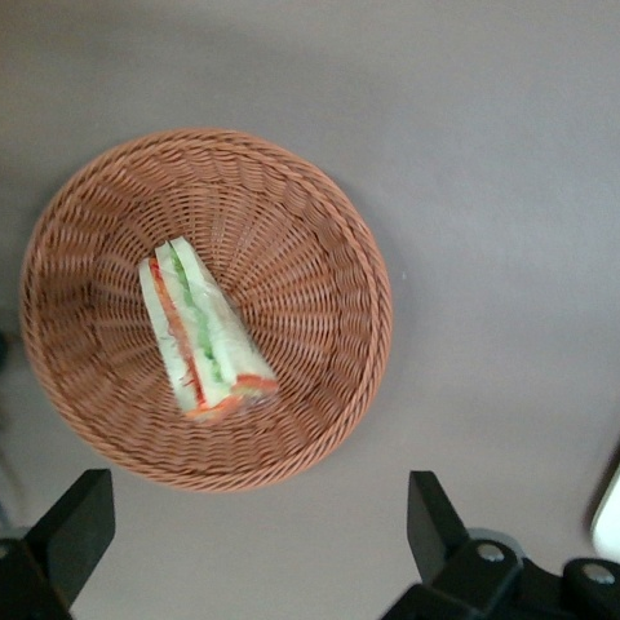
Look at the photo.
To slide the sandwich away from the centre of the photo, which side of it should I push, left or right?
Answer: Right.
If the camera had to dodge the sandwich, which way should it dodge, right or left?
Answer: Right.
